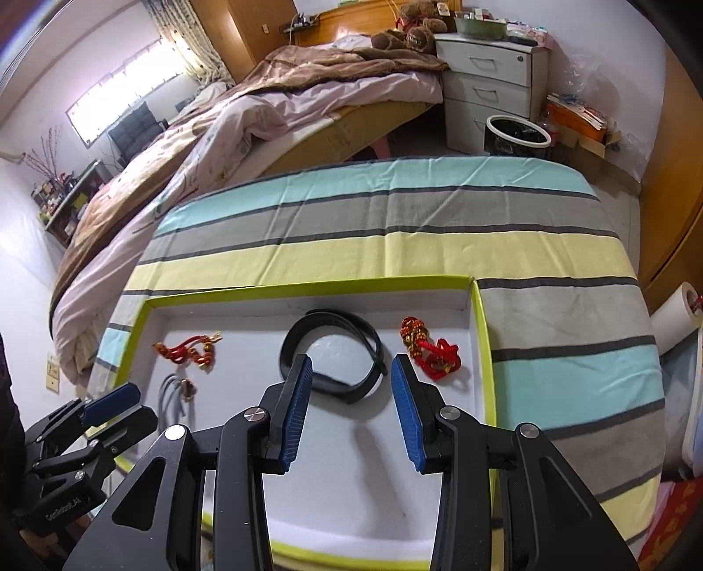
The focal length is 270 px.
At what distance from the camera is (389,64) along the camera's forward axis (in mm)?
731

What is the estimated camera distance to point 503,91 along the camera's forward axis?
0.669 meters

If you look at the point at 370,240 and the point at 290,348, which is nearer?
the point at 290,348

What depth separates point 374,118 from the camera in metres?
0.790

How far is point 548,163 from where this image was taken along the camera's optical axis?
0.688ft

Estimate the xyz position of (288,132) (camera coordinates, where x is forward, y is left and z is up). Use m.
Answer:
(0.677, 0.179, 0.476)

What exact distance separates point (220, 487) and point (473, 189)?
262 mm

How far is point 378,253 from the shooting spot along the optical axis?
0.205m

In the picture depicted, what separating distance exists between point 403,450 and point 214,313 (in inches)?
6.85

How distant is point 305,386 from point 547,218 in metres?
0.226

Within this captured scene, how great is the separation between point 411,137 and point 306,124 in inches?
28.06

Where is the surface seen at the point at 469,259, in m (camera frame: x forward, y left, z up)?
(0.181, -0.087, 0.026)

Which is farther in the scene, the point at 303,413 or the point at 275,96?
the point at 275,96

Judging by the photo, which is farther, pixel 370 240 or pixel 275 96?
pixel 275 96

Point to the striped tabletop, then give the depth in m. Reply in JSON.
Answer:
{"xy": [549, 246], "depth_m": 0.167}

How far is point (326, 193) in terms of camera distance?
0.852 feet

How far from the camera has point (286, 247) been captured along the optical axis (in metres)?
0.235

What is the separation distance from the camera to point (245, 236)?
260 millimetres
